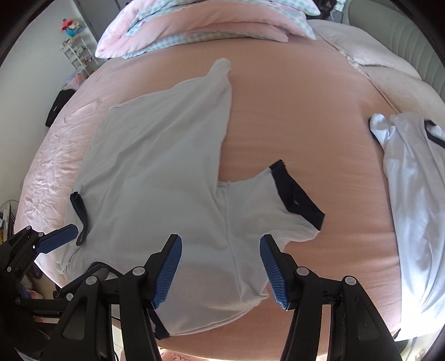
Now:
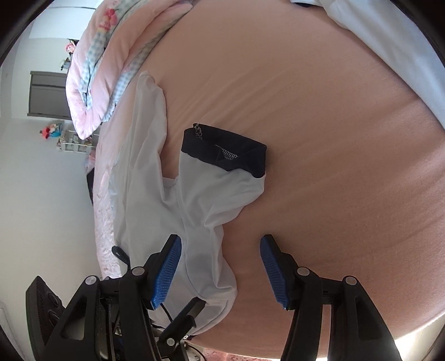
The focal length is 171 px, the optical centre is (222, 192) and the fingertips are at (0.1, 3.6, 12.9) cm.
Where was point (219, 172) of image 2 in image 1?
[283, 208]
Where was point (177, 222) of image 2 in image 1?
[216, 224]
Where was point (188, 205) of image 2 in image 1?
[246, 217]
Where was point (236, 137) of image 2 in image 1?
[304, 194]
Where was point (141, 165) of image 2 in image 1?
[197, 145]
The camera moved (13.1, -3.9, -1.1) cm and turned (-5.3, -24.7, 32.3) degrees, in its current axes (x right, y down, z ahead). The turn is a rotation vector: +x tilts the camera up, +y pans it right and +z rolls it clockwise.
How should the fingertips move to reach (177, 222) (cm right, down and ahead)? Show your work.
In image 1: (216, 224)
Lens distortion: small
Corrected for the turn = (216, 224) rotated by (5.3, 24.7, -32.3) degrees = (305, 187)
Disparity in x = 305 - 177 = 128 px
Pixels from centre = 305 - 222 = 83 px
Depth = (focal length * move right - pixels from centre * move ahead) / disparity = (171 * 13.1 - 83 * (-1.1)) / 128 = (2240.1 - (-91.3)) / 128 = 2331.4 / 128 = 18.2 cm
Right of the camera ~ -5.0 cm
Down from the camera ~ 3.3 cm
From the fingertips = (right, down, depth) - fingertips = (-5.0, 3.3, 18.2) - (0.1, 3.6, 12.9) = (-5.1, -0.3, 5.3) cm
Would the fingertips close on that exact spot? no
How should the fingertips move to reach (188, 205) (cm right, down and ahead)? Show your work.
In image 1: (246, 217)
Lens distortion: small
Corrected for the turn = (246, 217) rotated by (5.3, 24.7, -32.3) degrees = (335, 162)
Disparity in x = 335 - 188 = 147 px
Pixels from centre = 335 - 222 = 113 px
Depth = (focal length * move right - pixels from centre * move ahead) / disparity = (171 * 13.1 - 113 * (-1.1)) / 147 = (2240.1 - (-124.3)) / 147 = 2364.4 / 147 = 16.1 cm
Right of the camera = (x - centre x) * depth / focal length = (188 - 222) * 16.1 / 171 = -3.2 cm
Down from the camera = (y - centre y) * depth / focal length = (205 - 192) * 16.1 / 171 = 1.2 cm
From the fingertips = (right, down, depth) - fingertips = (-3.2, 1.2, 16.1) - (0.1, 3.6, 12.9) = (-3.3, -2.4, 3.2) cm
Would the fingertips close on that exact spot? no
